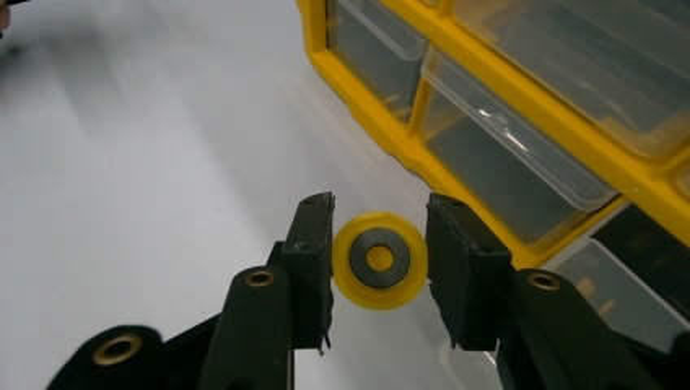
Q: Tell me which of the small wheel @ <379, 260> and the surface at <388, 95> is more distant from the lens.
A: the surface at <388, 95>
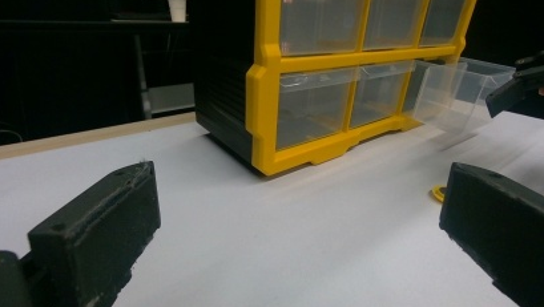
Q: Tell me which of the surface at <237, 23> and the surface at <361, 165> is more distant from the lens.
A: the surface at <361, 165>
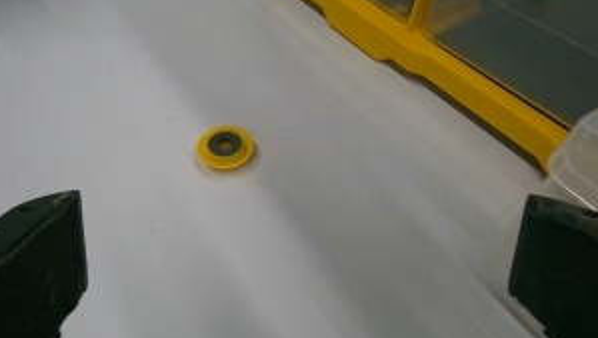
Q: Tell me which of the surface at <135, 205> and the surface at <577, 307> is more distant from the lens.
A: the surface at <135, 205>
